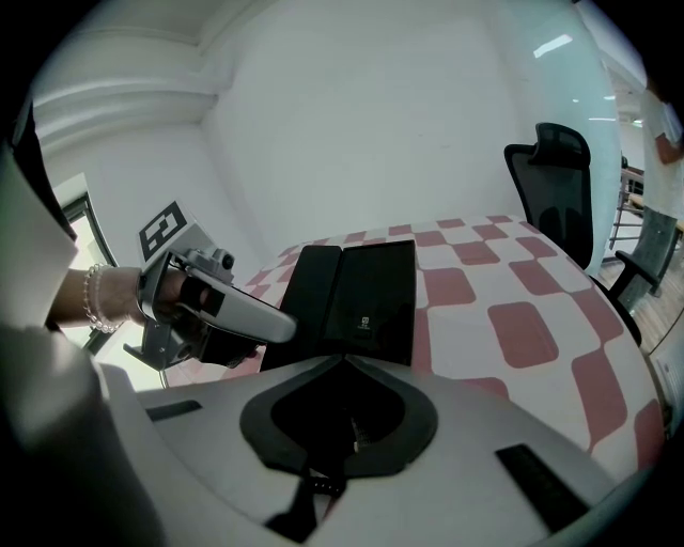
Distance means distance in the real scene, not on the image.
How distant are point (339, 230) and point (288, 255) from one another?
655mm

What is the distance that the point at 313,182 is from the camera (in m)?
0.985

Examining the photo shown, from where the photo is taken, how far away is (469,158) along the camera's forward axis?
0.650m

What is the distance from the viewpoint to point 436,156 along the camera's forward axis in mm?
709

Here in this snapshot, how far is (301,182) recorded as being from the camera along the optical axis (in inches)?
39.56

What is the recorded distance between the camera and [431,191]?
2.721 feet

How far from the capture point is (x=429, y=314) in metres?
0.184

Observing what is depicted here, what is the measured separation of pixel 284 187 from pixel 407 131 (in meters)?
0.878

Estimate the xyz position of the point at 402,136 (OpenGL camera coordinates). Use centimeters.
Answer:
(31.5, 75.3, -70.0)

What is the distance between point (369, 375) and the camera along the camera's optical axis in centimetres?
7.6

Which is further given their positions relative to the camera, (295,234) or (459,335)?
(295,234)

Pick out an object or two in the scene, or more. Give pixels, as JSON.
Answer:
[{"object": "checked tablecloth", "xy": [512, 322]}, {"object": "black office chair", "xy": [555, 192]}]

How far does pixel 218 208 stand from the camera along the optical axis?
1.153 metres

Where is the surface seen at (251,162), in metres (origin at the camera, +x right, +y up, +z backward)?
(-0.712, 0.844, -0.990)

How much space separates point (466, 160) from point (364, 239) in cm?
84.5

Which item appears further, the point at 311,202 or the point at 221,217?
the point at 221,217

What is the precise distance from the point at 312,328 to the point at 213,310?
8.0 cm

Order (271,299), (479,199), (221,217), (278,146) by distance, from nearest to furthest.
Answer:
(271,299)
(479,199)
(278,146)
(221,217)
